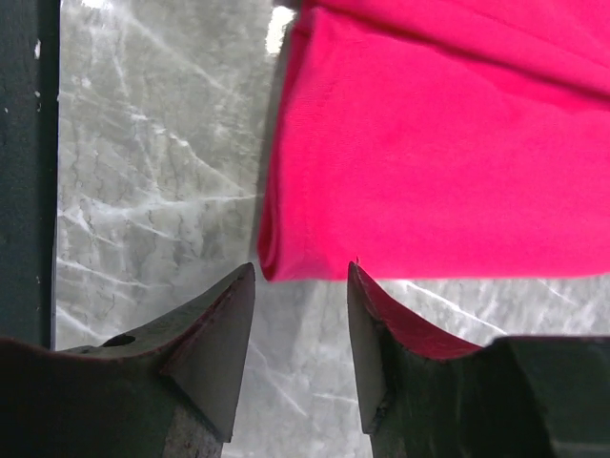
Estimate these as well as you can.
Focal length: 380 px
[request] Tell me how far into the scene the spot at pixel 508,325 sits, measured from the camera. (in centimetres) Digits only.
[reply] 23.2
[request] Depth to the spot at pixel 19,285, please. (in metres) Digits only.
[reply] 0.135
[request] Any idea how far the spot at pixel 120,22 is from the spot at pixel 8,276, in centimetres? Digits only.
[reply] 9.7
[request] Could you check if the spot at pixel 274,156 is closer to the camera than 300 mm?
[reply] Yep
